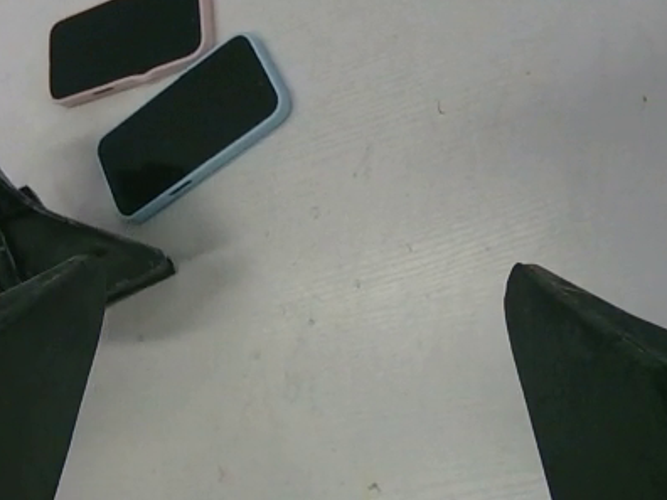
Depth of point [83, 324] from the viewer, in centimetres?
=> 13.7 cm.
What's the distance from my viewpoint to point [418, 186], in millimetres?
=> 394 mm.
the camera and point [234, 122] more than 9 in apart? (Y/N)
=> Y.
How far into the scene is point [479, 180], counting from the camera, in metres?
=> 0.380 m.
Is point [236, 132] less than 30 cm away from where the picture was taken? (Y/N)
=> N.
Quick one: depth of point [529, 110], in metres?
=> 0.372 m.
